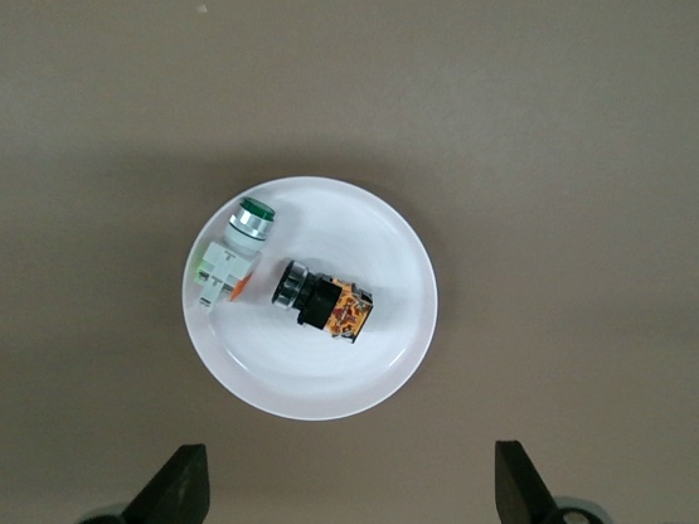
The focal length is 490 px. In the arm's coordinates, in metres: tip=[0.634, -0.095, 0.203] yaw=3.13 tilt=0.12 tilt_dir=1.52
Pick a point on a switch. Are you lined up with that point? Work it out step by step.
Switch: at (324, 300)
Going straight down, the gripper lands at: (366, 297)
Offset right in the picture ≈ -0.028 m
Offset up in the picture ≈ 0.001 m
Picture right, in the arm's axes = (cos(yaw), sin(yaw)) = (cos(3.13), sin(3.13)) = (-1.000, 0.012)
Picture up, in the arm's axes = (-sin(yaw), cos(yaw)) = (-0.012, -1.000)
Move = offset right * picture right + offset up * picture up = -0.028 * (-1.000, 0.012) + 0.001 * (-0.012, -1.000) = (0.028, -0.001) m
Target = tip + move = (0.634, -0.095) + (0.028, -0.001) = (0.662, -0.096) m
Distance to move = sqrt(0.028^2 + (-0.001)^2) = 0.028 m
Lined up (within 0.02 m)? 0.028 >= 0.02, so no
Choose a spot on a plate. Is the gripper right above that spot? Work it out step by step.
Plate: at (294, 373)
Going straight down, the gripper lands at: (366, 297)
Offset right in the picture ≈ -0.058 m
Offset up in the picture ≈ -0.068 m
Picture right, in the arm's axes = (cos(yaw), sin(yaw)) = (cos(3.13), sin(3.13)) = (-1.000, 0.012)
Picture up, in the arm's axes = (-sin(yaw), cos(yaw)) = (-0.012, -1.000)
Move = offset right * picture right + offset up * picture up = -0.058 * (-1.000, 0.012) + (-0.068) * (-0.012, -1.000) = (0.059, 0.067) m
Target = tip + move = (0.634, -0.095) + (0.059, 0.067) = (0.693, -0.028) m
Distance to move = sqrt(0.059^2 + 0.067^2) = 0.089 m
Lined up (within 0.02 m)? 0.089 >= 0.02, so no
